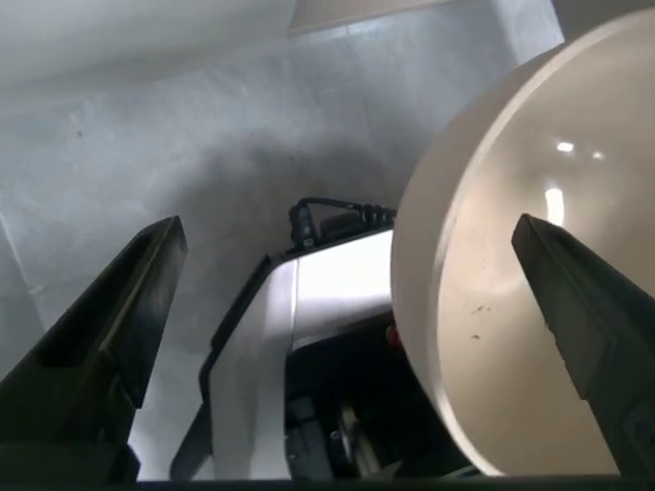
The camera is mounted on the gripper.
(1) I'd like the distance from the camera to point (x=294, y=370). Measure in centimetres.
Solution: 47.8cm
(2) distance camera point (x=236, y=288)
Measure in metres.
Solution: 0.687m
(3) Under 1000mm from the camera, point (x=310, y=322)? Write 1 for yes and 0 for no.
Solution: 1
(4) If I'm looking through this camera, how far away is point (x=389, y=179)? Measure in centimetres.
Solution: 69.4cm
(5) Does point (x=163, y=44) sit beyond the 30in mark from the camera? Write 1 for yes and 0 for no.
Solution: 0
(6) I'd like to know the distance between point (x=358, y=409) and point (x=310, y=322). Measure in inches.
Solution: 4.3in
